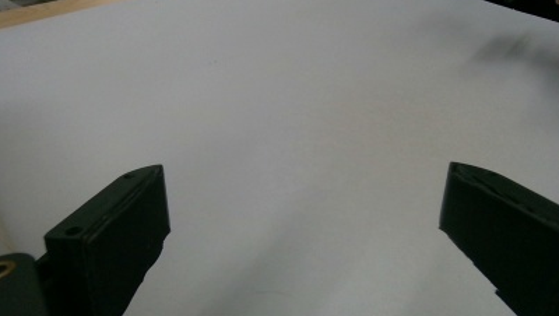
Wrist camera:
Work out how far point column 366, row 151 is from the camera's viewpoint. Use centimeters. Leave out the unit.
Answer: 22.4
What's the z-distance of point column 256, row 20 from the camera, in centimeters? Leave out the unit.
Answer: 35.5
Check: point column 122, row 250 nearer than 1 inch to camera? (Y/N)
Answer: N
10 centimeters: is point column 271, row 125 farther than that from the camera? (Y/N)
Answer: Y
